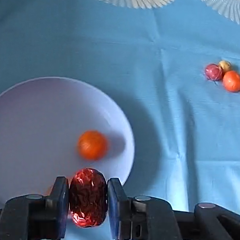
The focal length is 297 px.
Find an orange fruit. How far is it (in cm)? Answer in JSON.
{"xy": [93, 144], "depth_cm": 35.4}
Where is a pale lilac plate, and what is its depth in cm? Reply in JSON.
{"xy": [26, 134], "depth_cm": 37.5}
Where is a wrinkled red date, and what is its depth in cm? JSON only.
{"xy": [88, 204], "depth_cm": 13.1}
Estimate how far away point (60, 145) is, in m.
0.372
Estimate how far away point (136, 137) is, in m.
0.400
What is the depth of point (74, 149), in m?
0.370
